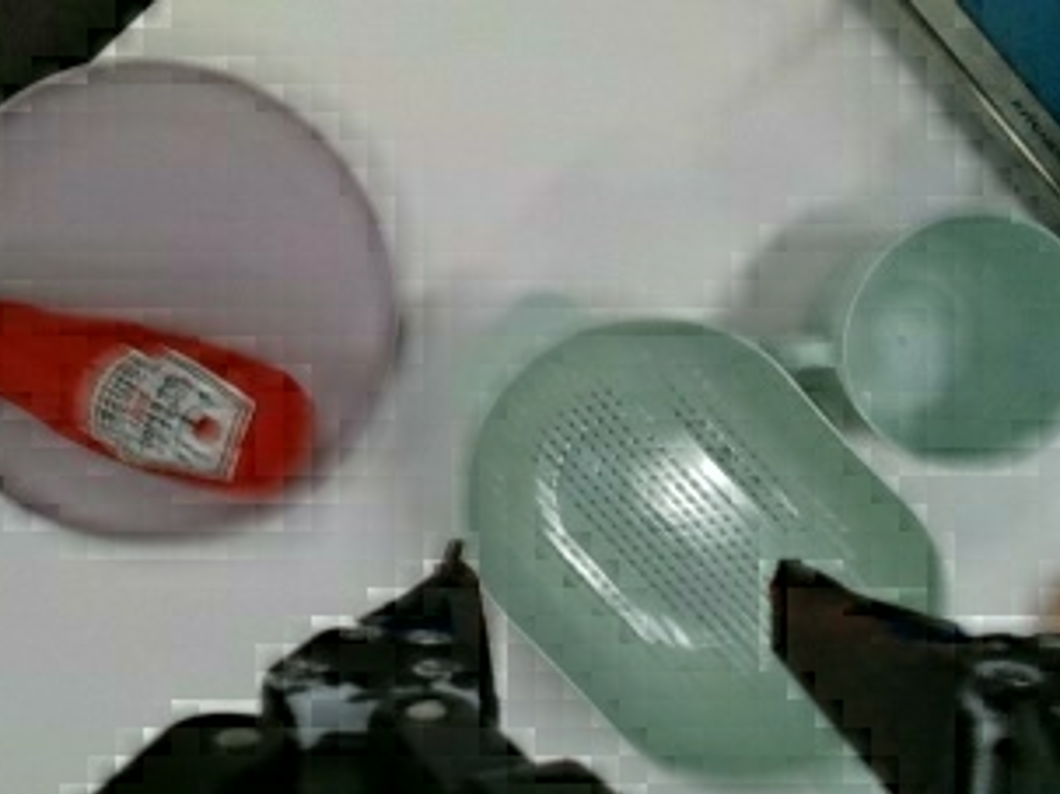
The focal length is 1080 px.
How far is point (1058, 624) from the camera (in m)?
0.599
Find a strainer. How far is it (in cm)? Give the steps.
Pixel: (697, 540)
Endpoints: (568, 674), (828, 424)
Apparent size = √((828 - 568)² + (674 - 424)²) = 361 px
Actual size ≈ 18.3 cm
Depth = focal length · actual size / apparent size = 1080 · 18.3 / 361 = 54.7 cm
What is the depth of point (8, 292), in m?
0.558
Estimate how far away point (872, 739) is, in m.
0.150
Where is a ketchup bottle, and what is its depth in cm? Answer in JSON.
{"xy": [113, 397], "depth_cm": 50.2}
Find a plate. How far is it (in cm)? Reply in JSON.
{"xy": [155, 173], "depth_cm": 56.4}
